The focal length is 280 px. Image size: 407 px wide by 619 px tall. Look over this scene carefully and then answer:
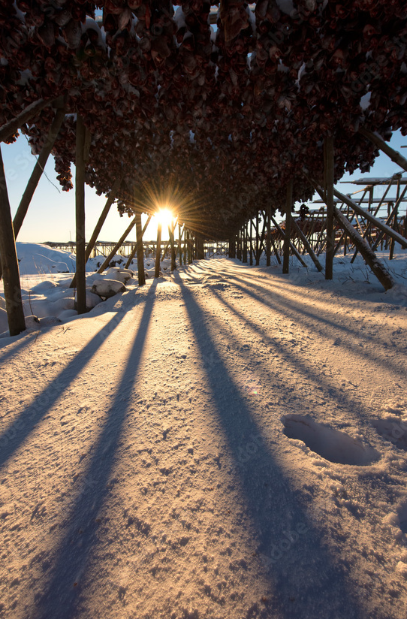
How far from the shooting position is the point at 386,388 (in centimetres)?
153

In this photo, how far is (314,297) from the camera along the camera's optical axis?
3.97 metres

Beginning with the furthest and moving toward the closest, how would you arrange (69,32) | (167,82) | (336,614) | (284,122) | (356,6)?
1. (284,122)
2. (167,82)
3. (69,32)
4. (356,6)
5. (336,614)

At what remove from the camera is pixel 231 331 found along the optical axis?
8.67ft

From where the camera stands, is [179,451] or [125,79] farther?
[125,79]

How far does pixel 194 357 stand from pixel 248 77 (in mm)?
3127

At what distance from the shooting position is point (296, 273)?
718cm

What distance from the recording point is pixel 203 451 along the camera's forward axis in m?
1.16

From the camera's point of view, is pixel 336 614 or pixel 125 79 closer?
pixel 336 614

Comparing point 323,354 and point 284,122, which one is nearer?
point 323,354

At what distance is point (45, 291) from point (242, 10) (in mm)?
6402

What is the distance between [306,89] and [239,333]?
9.76 ft

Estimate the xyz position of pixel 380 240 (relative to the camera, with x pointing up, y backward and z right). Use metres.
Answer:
(2.63, -10.38, 6.66)

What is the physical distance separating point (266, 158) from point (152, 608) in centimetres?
648

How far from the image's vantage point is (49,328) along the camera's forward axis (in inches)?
117

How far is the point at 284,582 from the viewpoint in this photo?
71cm

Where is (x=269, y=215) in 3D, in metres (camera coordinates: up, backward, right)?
(3.30, -9.63, 2.30)

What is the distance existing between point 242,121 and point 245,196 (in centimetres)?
620

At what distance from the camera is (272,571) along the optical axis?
29.1 inches

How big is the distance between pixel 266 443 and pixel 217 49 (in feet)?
11.6

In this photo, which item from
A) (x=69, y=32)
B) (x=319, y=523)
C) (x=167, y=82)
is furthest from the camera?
(x=167, y=82)

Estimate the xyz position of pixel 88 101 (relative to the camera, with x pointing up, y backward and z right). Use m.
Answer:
(2.63, -3.44, -1.45)

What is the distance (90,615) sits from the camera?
0.68 metres
